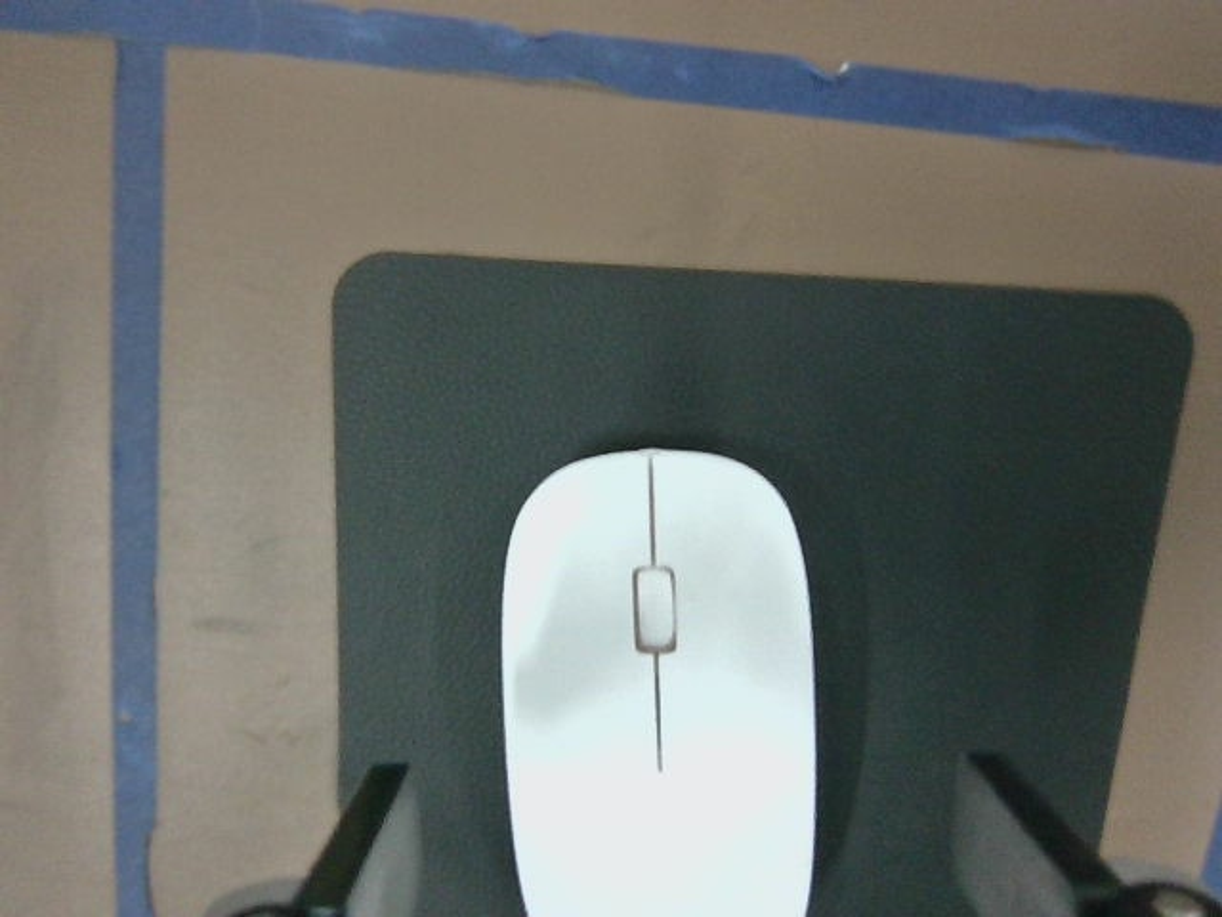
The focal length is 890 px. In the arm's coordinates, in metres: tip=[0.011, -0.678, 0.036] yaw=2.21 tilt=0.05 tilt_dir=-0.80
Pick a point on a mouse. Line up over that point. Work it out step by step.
Mouse: at (659, 671)
Where the gripper would land: (679, 768)
Error right in the image ≈ -0.003 m
Error up in the image ≈ 0.019 m
Image right, in the arm's axes = (cos(yaw), sin(yaw)) = (cos(2.21), sin(2.21)) = (-0.597, 0.803)
Image up, in the arm's axes = (-sin(yaw), cos(yaw)) = (-0.803, -0.597)
Move = error right * image right + error up * image up = -0.003 * (-0.597, 0.803) + 0.019 * (-0.803, -0.597) = (-0.013, -0.014) m
New position = tip + move = (0.011, -0.678) + (-0.013, -0.014) = (-0.002, -0.692) m
Distance to move = sqrt((-0.013)^2 + (-0.014)^2) = 0.019 m
Already lined up (within 0.02 m)? 0.019 < 0.02, so yes
